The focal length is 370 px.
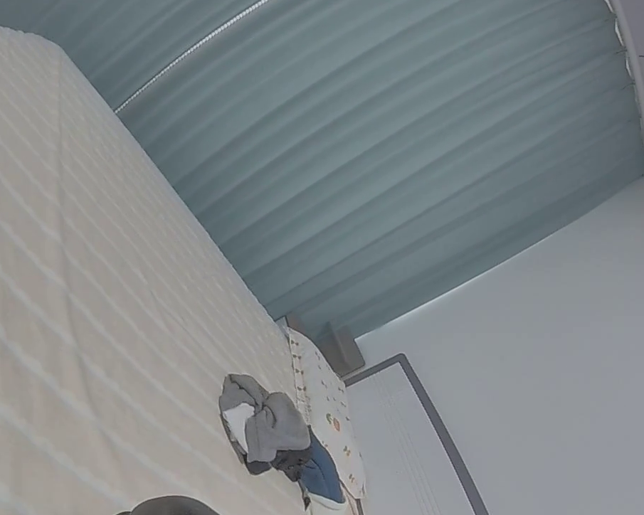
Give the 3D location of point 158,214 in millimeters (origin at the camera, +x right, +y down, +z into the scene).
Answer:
(-461, -141, 1012)

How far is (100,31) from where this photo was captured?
1.288 metres

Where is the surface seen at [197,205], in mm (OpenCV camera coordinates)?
(-558, -257, 1663)

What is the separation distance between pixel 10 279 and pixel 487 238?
85.12 inches

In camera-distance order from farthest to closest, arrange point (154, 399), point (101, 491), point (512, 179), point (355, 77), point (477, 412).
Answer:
point (512, 179)
point (355, 77)
point (477, 412)
point (154, 399)
point (101, 491)

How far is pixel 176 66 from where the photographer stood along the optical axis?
142.8 cm

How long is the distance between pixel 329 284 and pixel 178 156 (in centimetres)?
98.1

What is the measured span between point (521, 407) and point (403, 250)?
3.132 ft

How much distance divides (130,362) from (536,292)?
193.9cm

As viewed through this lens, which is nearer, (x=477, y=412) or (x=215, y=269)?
(x=215, y=269)

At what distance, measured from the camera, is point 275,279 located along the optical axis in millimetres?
1903

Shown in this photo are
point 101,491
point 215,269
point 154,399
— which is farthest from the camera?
point 215,269

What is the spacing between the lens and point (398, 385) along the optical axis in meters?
1.699

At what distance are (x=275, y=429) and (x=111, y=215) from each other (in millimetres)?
576

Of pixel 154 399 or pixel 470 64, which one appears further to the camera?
pixel 470 64

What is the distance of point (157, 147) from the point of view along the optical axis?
5.003ft

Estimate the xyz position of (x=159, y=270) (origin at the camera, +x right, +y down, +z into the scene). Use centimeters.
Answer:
(-36.5, 1.9, 78.9)

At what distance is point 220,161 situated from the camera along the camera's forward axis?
1.619 m

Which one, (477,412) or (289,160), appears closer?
(477,412)

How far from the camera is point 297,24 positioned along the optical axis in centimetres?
148.4

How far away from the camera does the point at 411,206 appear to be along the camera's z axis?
191.1 cm

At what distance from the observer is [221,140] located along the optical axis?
62.48 inches

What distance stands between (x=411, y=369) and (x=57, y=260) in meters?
1.624
